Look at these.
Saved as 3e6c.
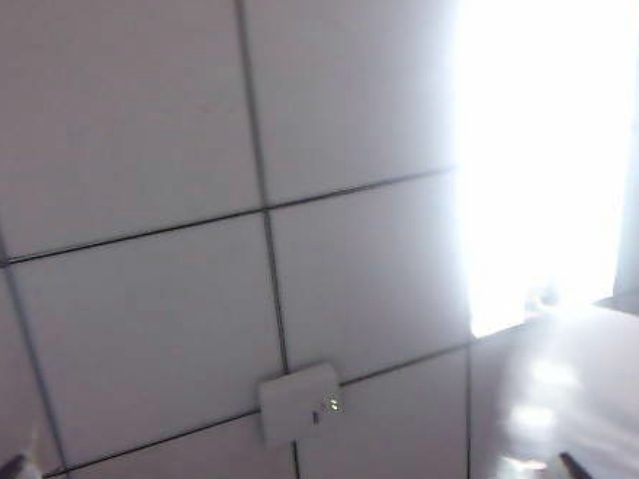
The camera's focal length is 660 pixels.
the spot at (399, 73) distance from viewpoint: 1.63 meters
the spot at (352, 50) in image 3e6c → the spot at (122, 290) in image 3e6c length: 0.79 meters
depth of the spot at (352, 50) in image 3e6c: 1.57 meters
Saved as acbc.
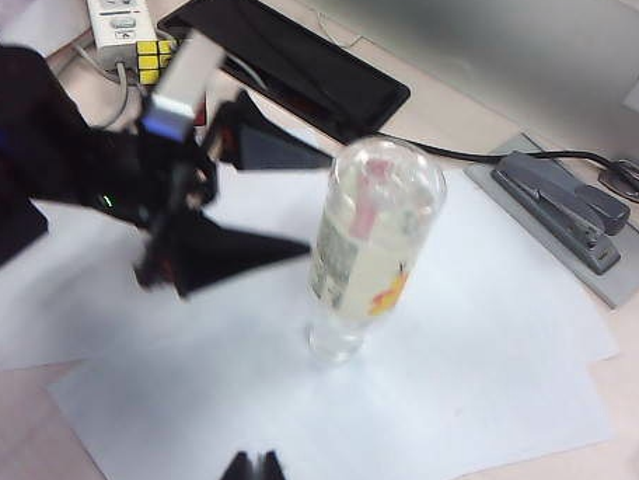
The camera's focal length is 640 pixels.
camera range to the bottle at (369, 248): 0.34 meters
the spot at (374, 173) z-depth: 0.35 meters
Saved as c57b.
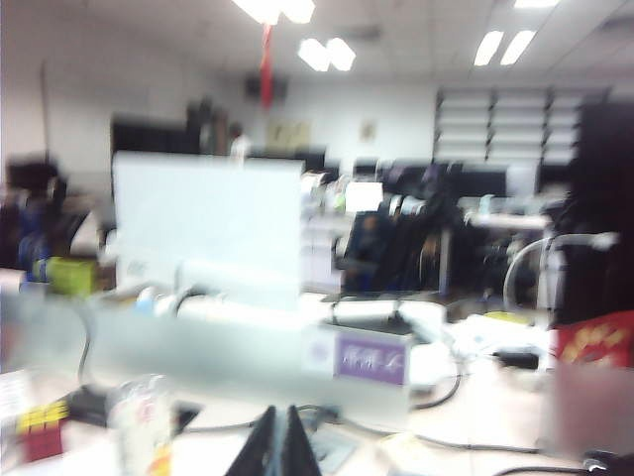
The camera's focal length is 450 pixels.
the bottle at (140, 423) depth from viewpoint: 0.48 meters
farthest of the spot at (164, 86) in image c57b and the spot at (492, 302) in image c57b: The spot at (164, 86) in image c57b
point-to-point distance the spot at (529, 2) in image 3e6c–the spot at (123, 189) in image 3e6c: 1.13 meters
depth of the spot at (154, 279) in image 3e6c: 1.61 meters
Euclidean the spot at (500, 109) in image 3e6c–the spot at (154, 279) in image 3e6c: 1.01 meters
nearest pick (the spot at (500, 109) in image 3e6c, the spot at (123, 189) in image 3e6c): The spot at (123, 189) in image 3e6c
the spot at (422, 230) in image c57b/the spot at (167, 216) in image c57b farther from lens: The spot at (422, 230) in image c57b
